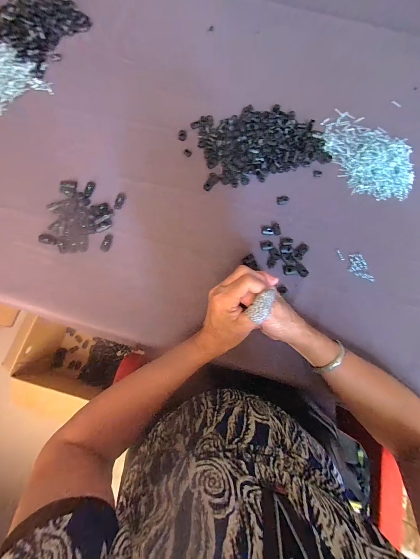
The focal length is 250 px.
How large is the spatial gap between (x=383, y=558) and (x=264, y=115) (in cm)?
65.4

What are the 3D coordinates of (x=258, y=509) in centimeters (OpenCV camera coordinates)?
(4.3, 20.2, 22.2)

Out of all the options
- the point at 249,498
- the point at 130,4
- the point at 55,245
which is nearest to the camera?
the point at 249,498

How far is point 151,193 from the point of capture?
46.4 centimetres

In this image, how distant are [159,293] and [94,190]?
232 mm

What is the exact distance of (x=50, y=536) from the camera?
19.1 cm

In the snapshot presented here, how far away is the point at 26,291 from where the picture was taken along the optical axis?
403 millimetres

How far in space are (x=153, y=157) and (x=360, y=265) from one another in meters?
0.438

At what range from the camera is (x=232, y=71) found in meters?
0.586

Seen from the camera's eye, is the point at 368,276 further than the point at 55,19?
No

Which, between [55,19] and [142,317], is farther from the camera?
[55,19]

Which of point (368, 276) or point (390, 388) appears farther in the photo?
point (368, 276)

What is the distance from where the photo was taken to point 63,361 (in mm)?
843

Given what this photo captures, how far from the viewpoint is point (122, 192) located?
18.26 inches

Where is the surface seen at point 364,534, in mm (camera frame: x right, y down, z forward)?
(143, 237, 234)

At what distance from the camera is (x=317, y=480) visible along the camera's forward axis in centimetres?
29.9

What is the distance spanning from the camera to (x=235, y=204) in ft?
1.542

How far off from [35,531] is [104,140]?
0.610 metres

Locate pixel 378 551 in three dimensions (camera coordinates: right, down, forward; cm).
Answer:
(14.6, 23.6, 21.8)

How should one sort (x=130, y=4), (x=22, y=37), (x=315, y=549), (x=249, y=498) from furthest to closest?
1. (x=130, y=4)
2. (x=22, y=37)
3. (x=249, y=498)
4. (x=315, y=549)

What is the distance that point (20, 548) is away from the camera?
187 mm

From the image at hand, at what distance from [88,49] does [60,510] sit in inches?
32.62

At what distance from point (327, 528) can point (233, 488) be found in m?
0.087
